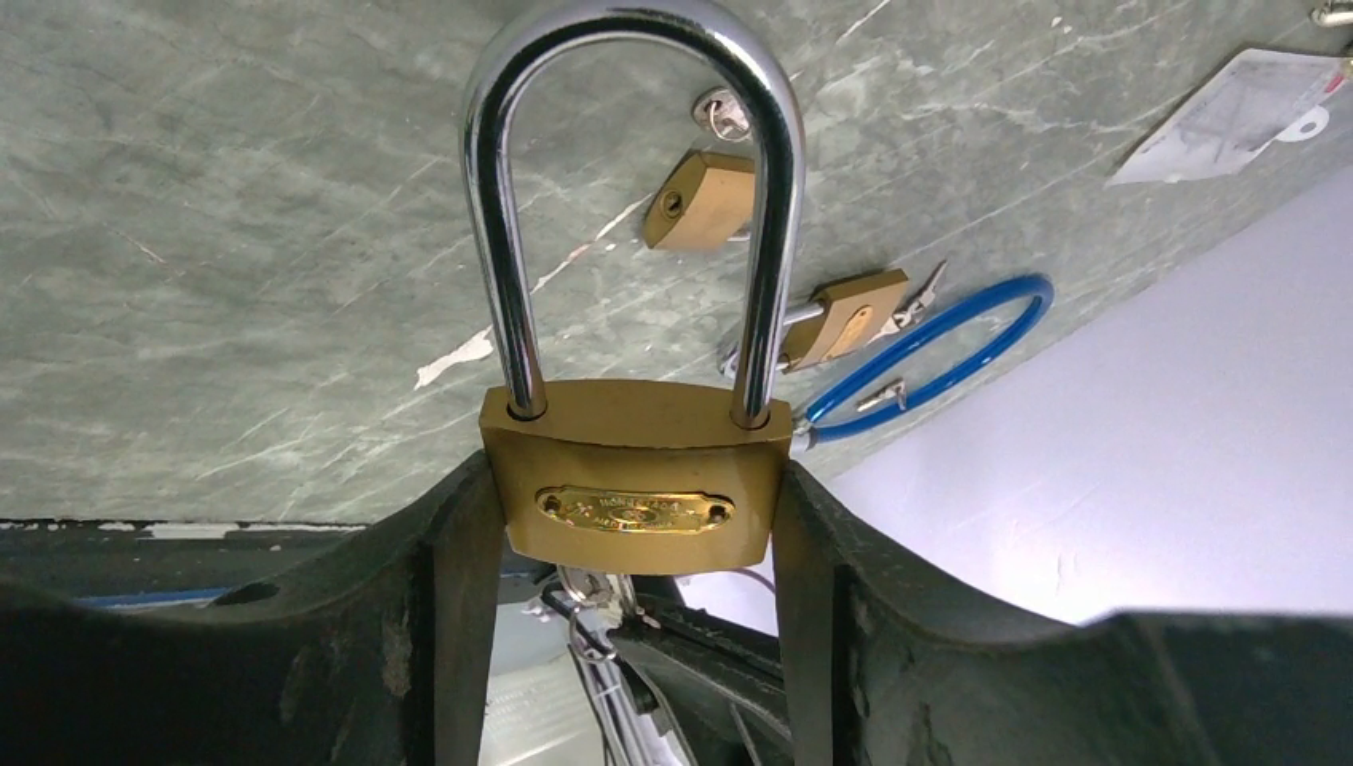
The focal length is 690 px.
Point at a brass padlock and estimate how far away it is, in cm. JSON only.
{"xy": [635, 466], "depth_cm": 12.4}
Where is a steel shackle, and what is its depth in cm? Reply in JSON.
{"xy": [556, 35], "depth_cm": 7.8}
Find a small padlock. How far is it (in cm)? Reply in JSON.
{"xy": [698, 216], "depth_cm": 22.3}
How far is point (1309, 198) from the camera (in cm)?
67.3
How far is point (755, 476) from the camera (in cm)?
12.6
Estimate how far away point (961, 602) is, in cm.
7.3
